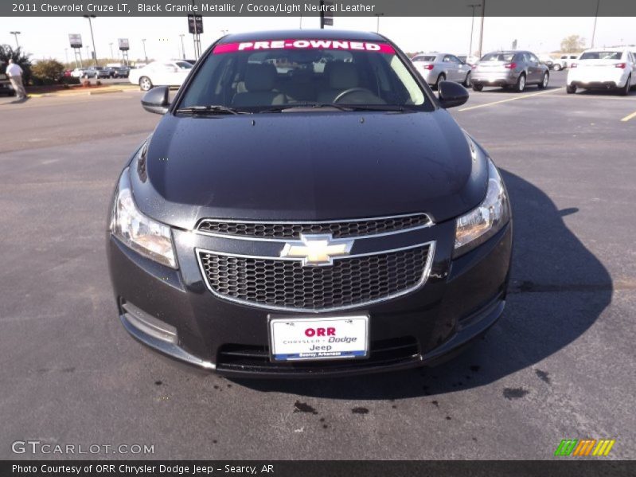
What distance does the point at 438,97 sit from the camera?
3.80 m

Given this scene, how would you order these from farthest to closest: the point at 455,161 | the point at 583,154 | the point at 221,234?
the point at 583,154
the point at 455,161
the point at 221,234

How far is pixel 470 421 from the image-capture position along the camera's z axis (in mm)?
2211

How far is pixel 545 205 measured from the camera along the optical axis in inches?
202

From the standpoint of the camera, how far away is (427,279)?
2051 millimetres

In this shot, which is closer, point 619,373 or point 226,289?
point 226,289

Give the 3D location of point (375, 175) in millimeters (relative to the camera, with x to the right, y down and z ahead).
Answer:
(239, -262, 2236)

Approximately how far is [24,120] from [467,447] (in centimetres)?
1443

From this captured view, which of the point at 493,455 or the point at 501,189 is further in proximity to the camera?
the point at 501,189

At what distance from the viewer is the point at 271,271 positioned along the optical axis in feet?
6.54

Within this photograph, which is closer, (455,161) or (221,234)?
(221,234)

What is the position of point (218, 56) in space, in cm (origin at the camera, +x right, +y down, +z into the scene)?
(-69, -127, 374)

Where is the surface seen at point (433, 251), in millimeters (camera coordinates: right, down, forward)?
(442, 49, 2054)

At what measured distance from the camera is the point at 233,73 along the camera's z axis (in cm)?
357

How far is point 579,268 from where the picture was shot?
12.1 feet

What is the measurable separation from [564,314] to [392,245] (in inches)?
62.6

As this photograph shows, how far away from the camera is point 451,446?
208 centimetres

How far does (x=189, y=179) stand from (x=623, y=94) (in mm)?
19074

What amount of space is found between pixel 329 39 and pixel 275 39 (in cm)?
38

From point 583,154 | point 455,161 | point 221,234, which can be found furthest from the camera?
point 583,154

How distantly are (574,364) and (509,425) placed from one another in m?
0.62

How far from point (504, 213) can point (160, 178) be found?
1520mm

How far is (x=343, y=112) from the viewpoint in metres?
3.07
